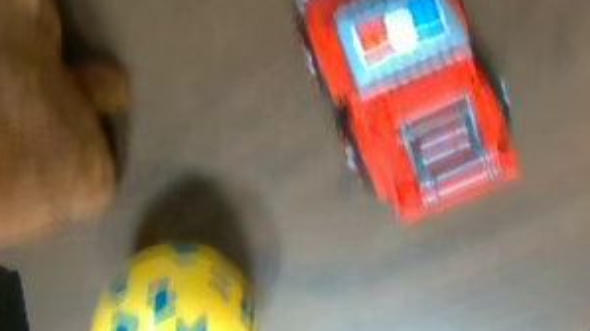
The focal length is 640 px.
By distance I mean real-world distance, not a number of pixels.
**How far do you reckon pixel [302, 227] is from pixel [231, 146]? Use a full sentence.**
Measured point to point, pixel [302, 227] and pixel [231, 146] are 47 millimeters apart.

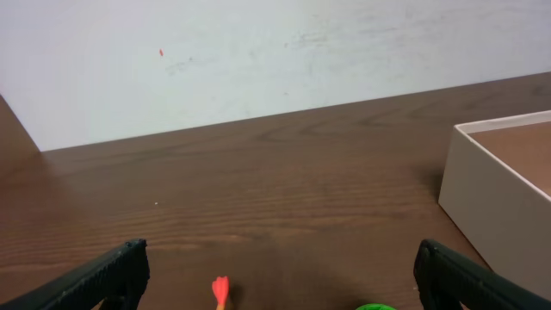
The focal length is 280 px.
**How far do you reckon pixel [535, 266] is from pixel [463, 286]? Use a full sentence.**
Measured point to point, pixel [535, 266] and pixel [463, 286] are 198 millimeters apart.

